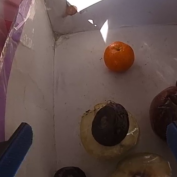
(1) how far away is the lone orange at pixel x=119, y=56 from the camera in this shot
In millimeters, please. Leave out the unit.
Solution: 217
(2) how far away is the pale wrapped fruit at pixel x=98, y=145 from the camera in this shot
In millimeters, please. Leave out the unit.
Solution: 161
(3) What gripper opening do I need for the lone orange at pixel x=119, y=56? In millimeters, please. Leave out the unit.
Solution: 42
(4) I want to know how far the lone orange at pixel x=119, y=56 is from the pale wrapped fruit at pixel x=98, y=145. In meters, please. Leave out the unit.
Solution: 0.114
